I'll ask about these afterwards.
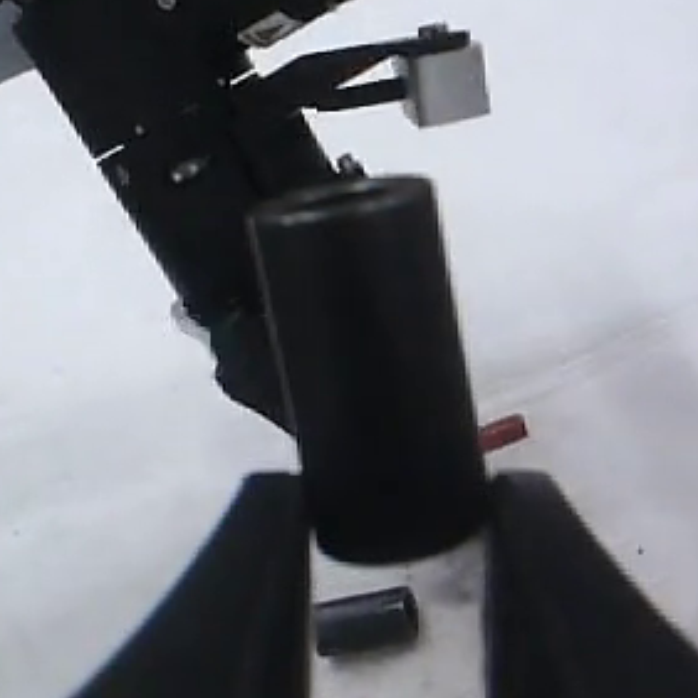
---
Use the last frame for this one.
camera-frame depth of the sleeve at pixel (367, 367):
11.0 cm
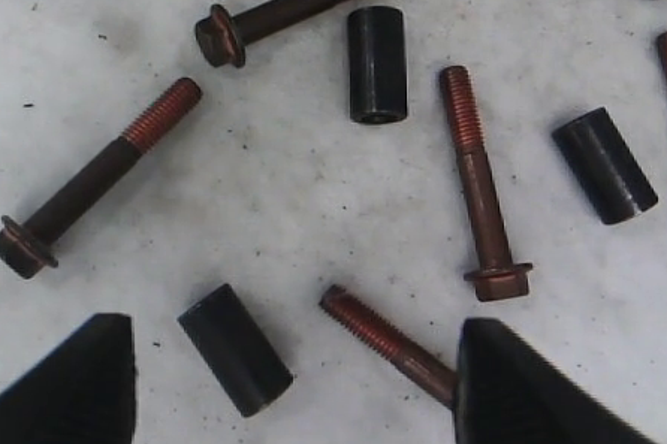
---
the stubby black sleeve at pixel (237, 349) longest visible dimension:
3.3 cm
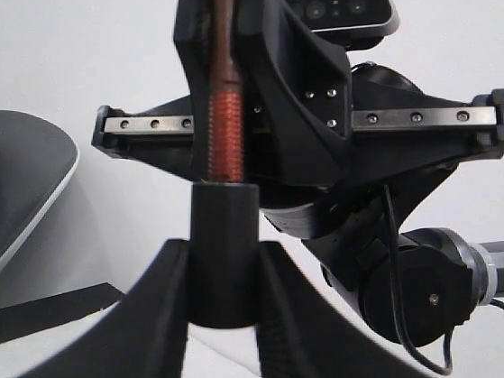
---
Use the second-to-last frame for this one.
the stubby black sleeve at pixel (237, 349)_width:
1.7 cm
